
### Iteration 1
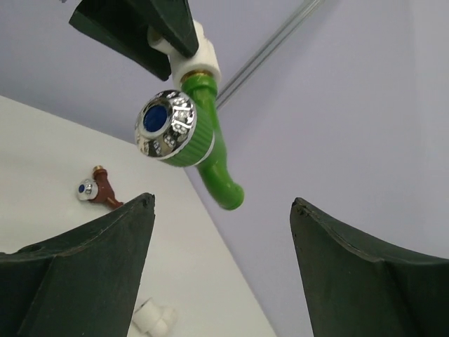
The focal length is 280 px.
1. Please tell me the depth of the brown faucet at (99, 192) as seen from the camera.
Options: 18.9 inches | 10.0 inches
18.9 inches
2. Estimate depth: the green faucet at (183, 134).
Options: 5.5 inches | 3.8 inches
5.5 inches

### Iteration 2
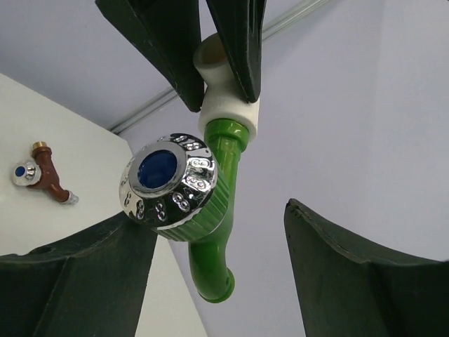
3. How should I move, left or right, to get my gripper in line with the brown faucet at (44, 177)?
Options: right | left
left
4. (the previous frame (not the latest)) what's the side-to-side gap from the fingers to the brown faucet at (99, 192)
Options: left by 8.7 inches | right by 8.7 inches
left by 8.7 inches
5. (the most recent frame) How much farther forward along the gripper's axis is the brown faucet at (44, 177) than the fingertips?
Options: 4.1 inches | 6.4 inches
6.4 inches
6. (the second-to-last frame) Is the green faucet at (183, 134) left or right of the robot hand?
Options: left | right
left
